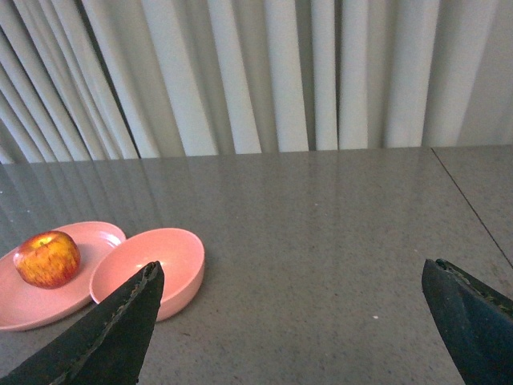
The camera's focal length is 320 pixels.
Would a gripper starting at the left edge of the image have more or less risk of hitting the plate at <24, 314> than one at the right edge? more
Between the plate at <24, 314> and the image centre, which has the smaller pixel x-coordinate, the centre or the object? the object
